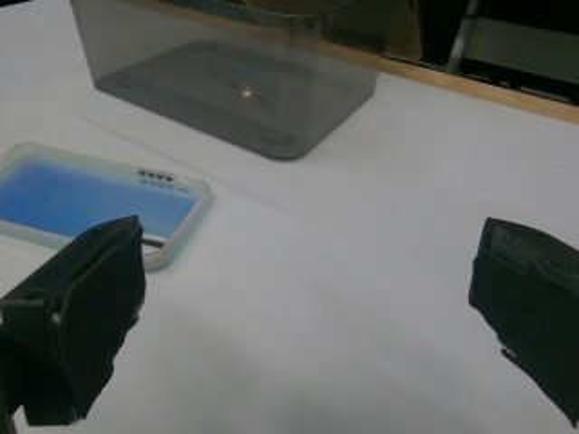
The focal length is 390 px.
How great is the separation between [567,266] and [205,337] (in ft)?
0.47

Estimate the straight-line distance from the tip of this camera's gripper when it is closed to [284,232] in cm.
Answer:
11.8

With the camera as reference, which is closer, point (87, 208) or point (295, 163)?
point (87, 208)

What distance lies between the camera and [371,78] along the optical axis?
35.2 cm

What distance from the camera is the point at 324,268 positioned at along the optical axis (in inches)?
8.35

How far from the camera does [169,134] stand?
0.30 metres

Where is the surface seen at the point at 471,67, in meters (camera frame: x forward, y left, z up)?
(1.623, -0.732, 0.604)

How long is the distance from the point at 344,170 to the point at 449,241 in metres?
0.09

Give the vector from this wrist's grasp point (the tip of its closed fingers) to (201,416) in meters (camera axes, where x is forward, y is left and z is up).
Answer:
(0.038, 0.036, -0.071)

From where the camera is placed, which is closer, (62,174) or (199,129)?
(62,174)

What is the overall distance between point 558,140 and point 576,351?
331 mm

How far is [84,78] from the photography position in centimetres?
36.7

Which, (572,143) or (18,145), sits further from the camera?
(572,143)

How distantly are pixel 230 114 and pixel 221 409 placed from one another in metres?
0.20

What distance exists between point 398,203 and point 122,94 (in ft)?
0.81

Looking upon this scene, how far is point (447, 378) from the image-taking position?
0.17 meters

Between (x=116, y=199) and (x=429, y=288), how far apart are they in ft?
0.62

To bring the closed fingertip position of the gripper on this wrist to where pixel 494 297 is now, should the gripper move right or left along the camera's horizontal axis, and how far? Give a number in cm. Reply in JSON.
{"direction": "right", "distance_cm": 4.0}

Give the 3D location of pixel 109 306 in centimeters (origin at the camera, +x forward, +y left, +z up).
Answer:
(7.3, 3.5, -1.7)

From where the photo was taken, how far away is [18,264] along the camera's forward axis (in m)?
0.20

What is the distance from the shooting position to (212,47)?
25.5 centimetres

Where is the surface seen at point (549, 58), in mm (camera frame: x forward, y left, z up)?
(1445, -923, 565)

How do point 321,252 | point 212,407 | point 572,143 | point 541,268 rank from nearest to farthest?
point 541,268, point 212,407, point 321,252, point 572,143

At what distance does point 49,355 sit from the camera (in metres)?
0.06

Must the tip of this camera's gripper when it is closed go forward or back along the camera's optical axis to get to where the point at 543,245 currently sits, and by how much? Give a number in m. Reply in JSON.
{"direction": "back", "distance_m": 0.037}

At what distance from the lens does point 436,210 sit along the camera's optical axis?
25.5 cm

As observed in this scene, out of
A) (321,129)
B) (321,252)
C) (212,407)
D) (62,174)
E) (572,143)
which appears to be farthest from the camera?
(572,143)
